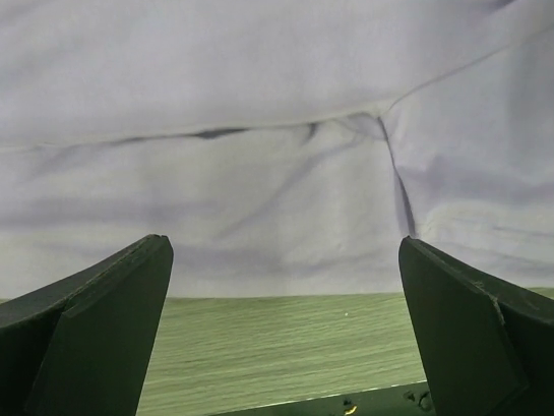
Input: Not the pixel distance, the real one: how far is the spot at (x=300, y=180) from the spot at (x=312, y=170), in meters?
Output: about 0.011 meters
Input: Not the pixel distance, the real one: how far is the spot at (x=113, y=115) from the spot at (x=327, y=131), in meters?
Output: about 0.146 meters
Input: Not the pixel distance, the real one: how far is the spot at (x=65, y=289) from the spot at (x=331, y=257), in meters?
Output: about 0.205 meters
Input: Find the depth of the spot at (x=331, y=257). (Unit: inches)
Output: about 11.0 inches
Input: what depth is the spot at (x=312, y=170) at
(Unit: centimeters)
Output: about 27.6 centimeters
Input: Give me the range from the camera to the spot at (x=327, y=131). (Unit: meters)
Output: about 0.275 meters
